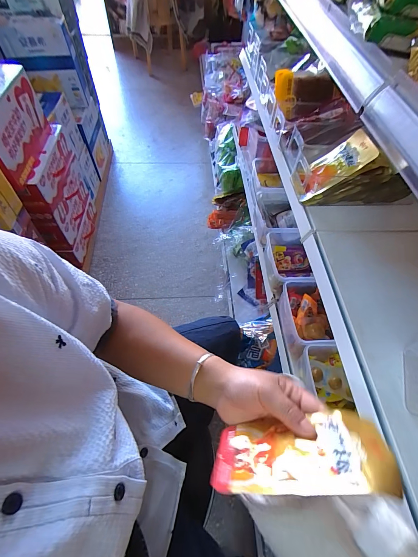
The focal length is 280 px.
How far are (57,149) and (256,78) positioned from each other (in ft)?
2.468

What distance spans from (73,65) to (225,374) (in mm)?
1606

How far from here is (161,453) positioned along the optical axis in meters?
0.389

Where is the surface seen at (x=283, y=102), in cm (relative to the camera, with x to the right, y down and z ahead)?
(18.6, -43.9, 70.1)

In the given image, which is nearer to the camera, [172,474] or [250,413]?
[250,413]

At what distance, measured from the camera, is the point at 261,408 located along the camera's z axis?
11.23 inches

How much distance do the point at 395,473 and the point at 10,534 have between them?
0.274 meters

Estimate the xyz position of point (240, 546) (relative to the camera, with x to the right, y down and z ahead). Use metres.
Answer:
(0.091, 0.781, 0.816)

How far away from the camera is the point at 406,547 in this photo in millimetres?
242

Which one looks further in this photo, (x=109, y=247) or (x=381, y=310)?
(x=109, y=247)

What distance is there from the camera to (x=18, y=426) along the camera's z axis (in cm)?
19.2

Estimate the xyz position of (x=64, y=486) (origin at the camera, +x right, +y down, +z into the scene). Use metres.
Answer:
(-0.104, 0.150, 0.201)

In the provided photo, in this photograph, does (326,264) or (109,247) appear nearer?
(326,264)

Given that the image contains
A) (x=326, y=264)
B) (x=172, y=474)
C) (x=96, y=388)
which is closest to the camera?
(x=96, y=388)

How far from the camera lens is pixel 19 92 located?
86.8 centimetres

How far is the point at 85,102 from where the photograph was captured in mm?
1430

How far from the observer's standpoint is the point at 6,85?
838mm

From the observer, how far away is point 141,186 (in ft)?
5.673

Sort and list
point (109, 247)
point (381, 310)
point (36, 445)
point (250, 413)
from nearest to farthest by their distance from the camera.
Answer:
point (36, 445)
point (250, 413)
point (381, 310)
point (109, 247)

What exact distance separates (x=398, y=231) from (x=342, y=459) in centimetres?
47.4

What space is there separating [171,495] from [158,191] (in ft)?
5.163

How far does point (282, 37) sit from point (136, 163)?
122.2 centimetres

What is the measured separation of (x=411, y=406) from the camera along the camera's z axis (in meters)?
0.362
